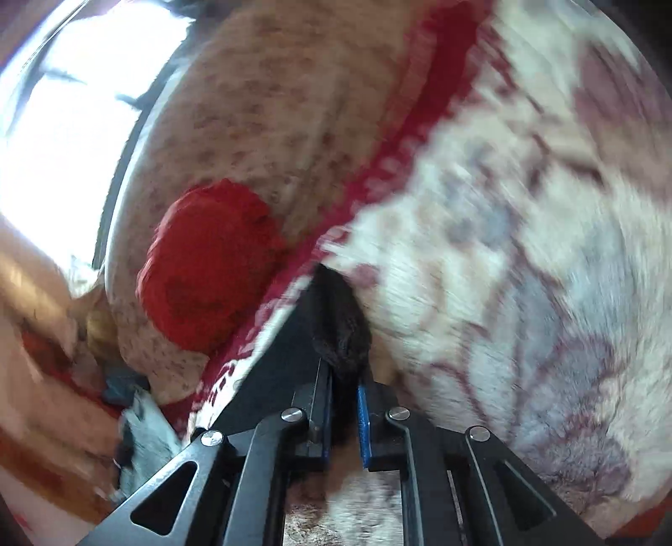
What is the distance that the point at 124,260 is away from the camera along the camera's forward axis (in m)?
0.61

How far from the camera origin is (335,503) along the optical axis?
0.414 ft

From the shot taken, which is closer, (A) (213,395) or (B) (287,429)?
(B) (287,429)

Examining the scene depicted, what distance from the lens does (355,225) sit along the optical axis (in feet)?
0.79

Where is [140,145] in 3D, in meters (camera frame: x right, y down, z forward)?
(-0.535, -0.413, 0.454)

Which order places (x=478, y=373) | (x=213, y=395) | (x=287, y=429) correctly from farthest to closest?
(x=213, y=395), (x=478, y=373), (x=287, y=429)

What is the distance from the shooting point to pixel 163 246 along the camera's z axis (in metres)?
0.42

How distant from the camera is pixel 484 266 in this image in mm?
119

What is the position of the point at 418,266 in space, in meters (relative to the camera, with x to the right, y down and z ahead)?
(0.050, -0.019, 0.157)

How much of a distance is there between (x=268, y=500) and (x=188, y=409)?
0.74 m

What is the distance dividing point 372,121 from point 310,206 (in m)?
0.20

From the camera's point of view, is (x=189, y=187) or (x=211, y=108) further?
(x=189, y=187)

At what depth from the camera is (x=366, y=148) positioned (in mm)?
401

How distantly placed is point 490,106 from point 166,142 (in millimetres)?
662

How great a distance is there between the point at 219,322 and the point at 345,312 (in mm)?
429

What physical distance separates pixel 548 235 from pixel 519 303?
35mm

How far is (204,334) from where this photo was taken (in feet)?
1.67

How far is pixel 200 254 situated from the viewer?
1.402 feet

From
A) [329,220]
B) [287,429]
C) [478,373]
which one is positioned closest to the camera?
[287,429]

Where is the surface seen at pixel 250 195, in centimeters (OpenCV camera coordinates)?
(-15.5, -18.3, 42.0)

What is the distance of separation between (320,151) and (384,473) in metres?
0.47

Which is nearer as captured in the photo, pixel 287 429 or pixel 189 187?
pixel 287 429

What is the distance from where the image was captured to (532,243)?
0.307 feet
